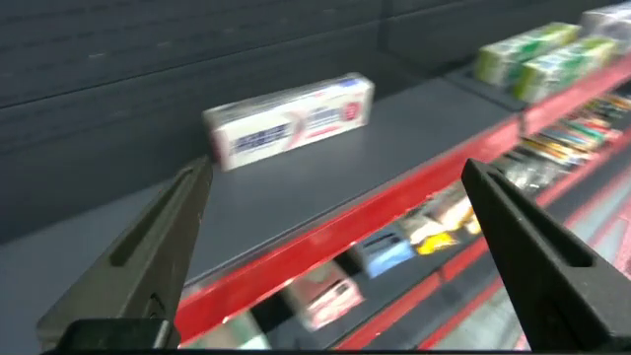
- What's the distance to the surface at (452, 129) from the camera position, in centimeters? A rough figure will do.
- roughly 43 cm
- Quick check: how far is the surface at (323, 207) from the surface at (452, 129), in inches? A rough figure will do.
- roughly 9 in
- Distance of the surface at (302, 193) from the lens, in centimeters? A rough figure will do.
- roughly 35 cm
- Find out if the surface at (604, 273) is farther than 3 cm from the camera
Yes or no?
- yes
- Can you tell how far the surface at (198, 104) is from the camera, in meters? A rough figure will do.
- roughly 0.52 m
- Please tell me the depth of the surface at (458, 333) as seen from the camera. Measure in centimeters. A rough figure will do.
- roughly 113 cm
